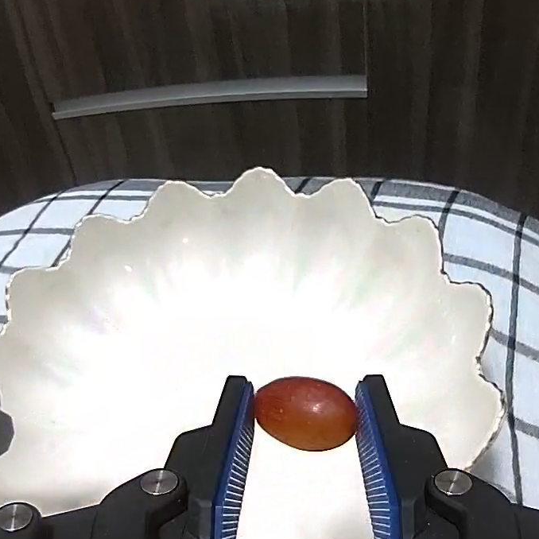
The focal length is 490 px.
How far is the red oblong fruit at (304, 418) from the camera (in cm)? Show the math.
Physical size ≈ 1.8 cm
Opposite edges: (299, 448), (311, 377)
Size in the image = √((311 − 299)² + (448 − 377)²) = 72 px
Depth = focal length × physical size / size in the image = 490 × 1.8 / 72 = 12.2 cm
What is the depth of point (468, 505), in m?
0.07
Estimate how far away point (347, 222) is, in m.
0.30
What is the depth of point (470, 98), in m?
0.73
